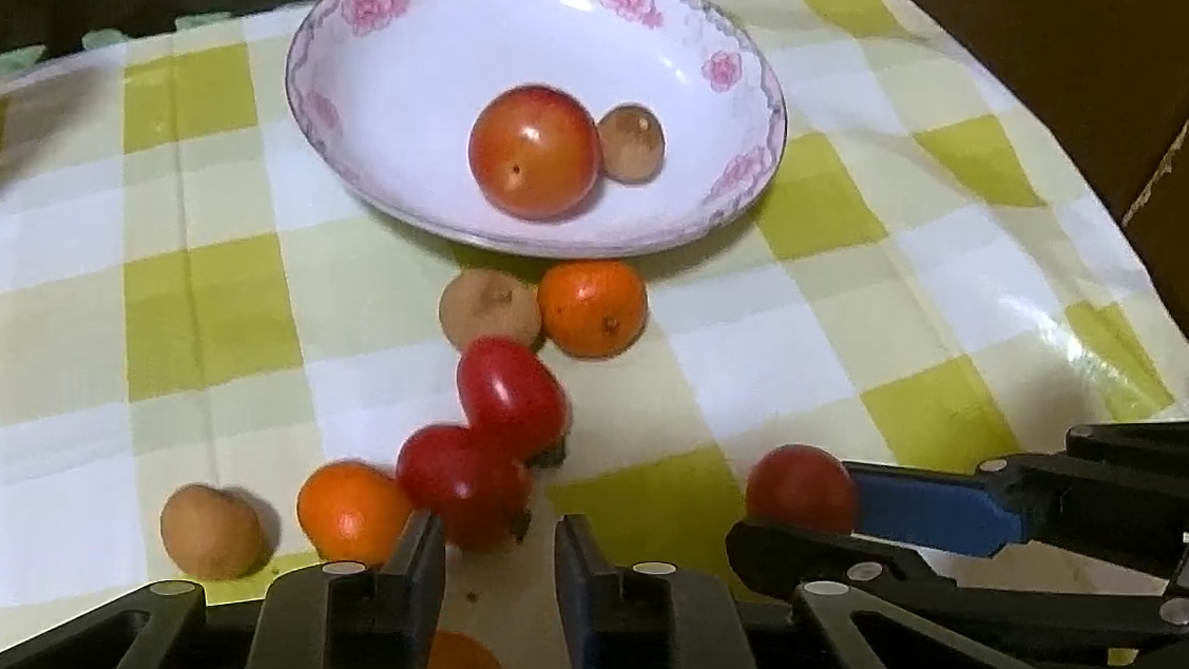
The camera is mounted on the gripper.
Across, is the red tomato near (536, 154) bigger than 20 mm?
Yes
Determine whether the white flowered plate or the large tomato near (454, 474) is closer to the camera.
The large tomato
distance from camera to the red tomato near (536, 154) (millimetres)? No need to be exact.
About 244 mm
